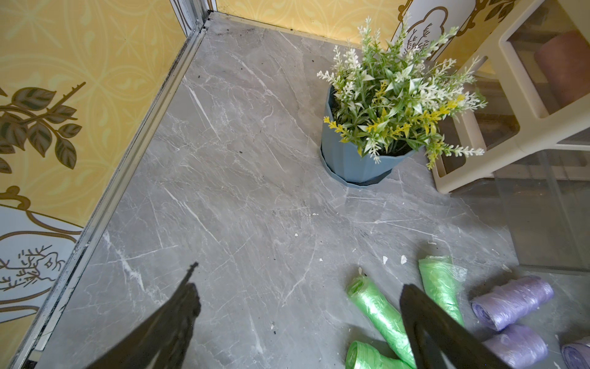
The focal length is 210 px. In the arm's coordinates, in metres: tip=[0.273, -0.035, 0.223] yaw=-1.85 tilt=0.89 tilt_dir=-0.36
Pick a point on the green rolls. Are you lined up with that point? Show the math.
Green rolls: pixel (379, 310)
Spot straight below the gripper: (282, 282)
Gap right in the picture ~ 0.121 m
Gap up in the picture ~ -0.030 m
Picture right, in the arm's axes = (cos(yaw), sin(yaw)) = (cos(-1.85), sin(-1.85)) = (-0.276, -0.961)
Picture up, in the arm's axes = (-sin(yaw), cos(yaw)) = (0.961, -0.276)
Move = gap right * picture right + gap up * picture up = 0.121 * (-0.276, -0.961) + (-0.030) * (0.961, -0.276) = (-0.062, -0.108) m
Target = tip + move = (0.273, -0.035) + (-0.062, -0.108) = (0.211, -0.143) m
Length of the move = sqrt((-0.062)**2 + (-0.108)**2) = 0.125 m
Lined up (within 0.02 m)? 0.125 >= 0.02, so no
